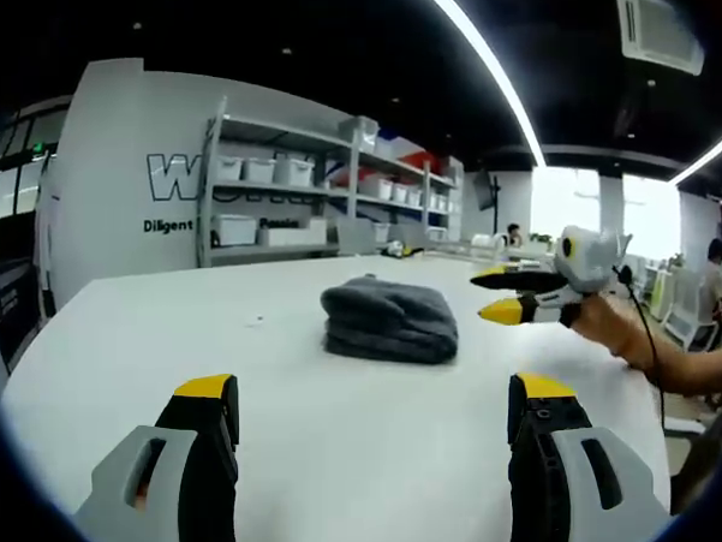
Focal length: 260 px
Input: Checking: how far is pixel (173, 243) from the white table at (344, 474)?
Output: I get 2.62 m.
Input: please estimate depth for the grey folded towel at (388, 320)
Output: Its depth is about 0.32 m.
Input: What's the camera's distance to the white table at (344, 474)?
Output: The white table at (344, 474) sits about 0.13 m away.
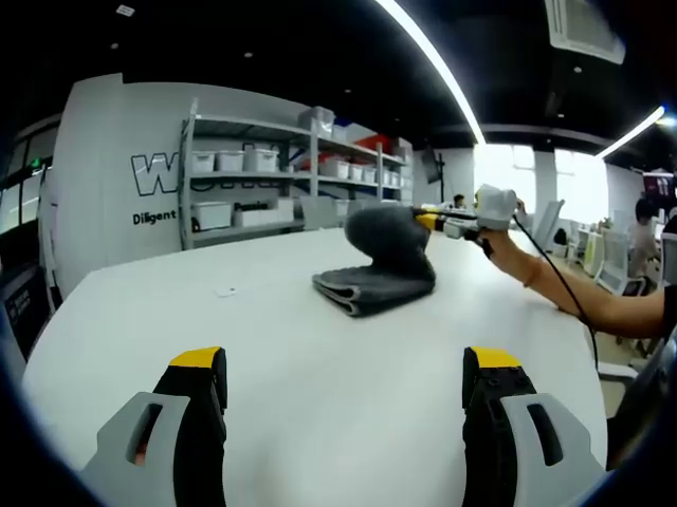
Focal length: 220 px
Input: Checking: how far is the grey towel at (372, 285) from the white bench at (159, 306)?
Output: I get 0.38 m.
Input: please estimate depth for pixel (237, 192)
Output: Its depth is about 2.53 m.
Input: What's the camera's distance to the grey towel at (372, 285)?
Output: The grey towel at (372, 285) sits about 0.34 m away.
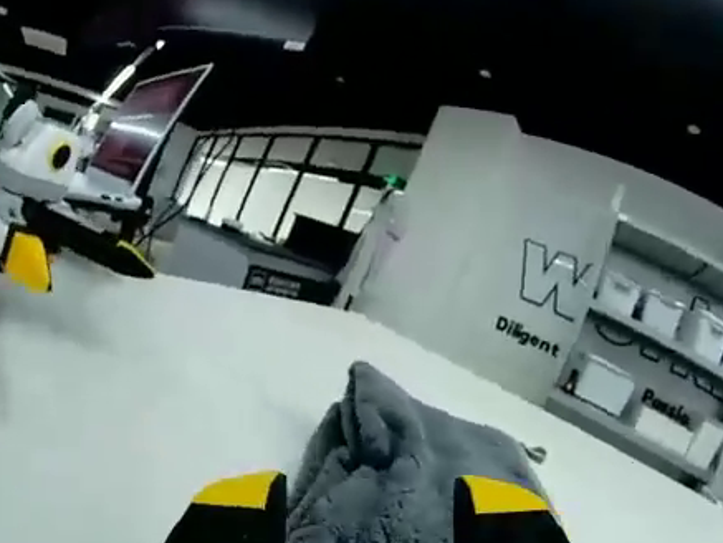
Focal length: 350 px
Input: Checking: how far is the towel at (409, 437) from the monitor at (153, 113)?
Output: I get 0.61 m.
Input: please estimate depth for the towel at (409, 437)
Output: Its depth is about 0.20 m.
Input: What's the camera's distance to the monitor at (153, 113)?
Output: The monitor at (153, 113) sits about 0.48 m away.
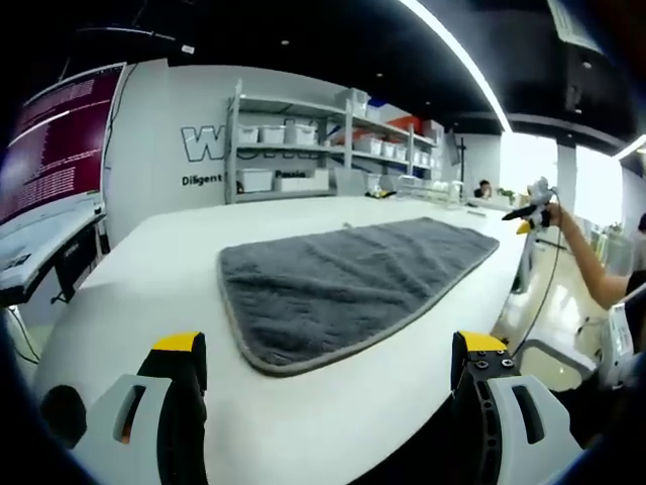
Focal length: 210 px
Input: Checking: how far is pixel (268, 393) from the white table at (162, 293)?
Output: I get 0.22 m.
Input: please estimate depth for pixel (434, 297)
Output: Its depth is about 0.24 m.
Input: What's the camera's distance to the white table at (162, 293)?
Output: The white table at (162, 293) sits about 0.22 m away.
